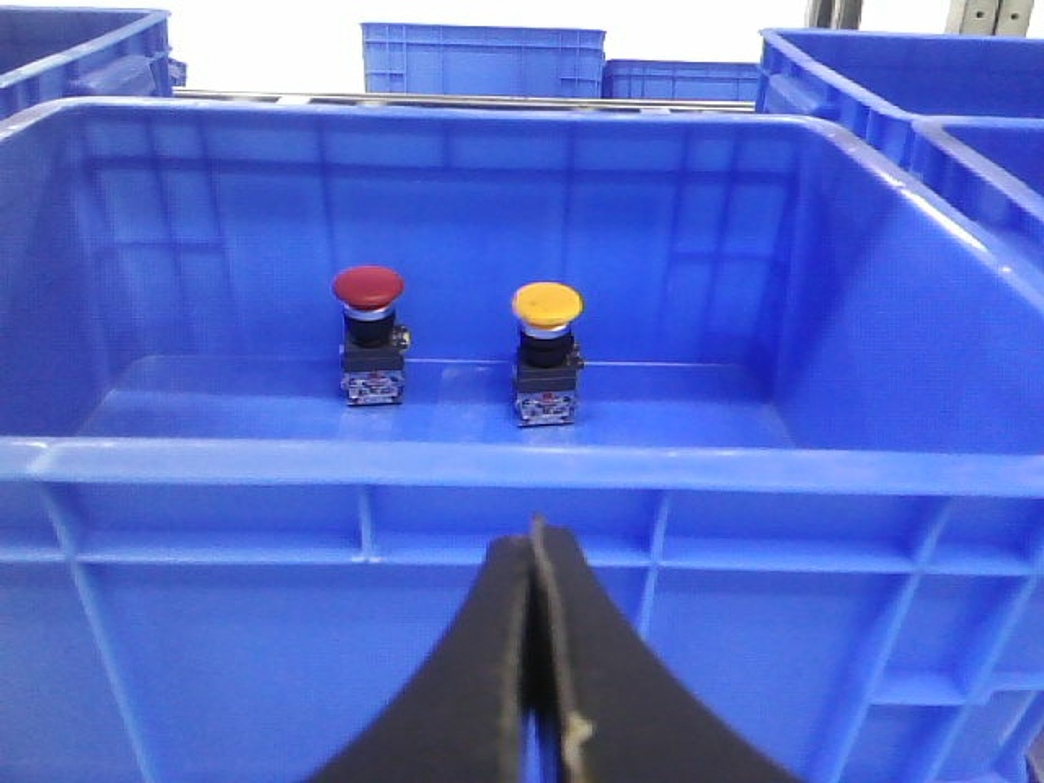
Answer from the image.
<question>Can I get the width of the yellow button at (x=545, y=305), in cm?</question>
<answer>3.8 cm</answer>
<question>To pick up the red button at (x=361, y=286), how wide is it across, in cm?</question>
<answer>3.8 cm</answer>
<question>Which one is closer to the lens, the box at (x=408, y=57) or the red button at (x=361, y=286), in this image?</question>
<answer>The red button</answer>
